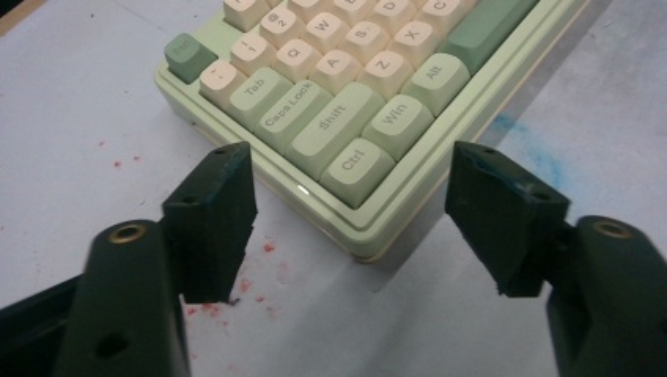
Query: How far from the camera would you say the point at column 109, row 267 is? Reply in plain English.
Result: The point at column 109, row 267 sits about 6.4 centimeters away.
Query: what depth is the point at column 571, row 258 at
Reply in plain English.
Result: Roughly 7.0 centimeters.
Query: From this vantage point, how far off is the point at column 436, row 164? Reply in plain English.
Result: Roughly 12.2 centimeters.
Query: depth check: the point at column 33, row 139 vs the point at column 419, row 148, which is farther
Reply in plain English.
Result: Looks like the point at column 33, row 139.
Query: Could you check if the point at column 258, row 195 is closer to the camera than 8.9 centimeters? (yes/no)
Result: no
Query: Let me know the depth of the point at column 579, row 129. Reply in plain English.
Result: The point at column 579, row 129 sits about 13.4 centimeters away.
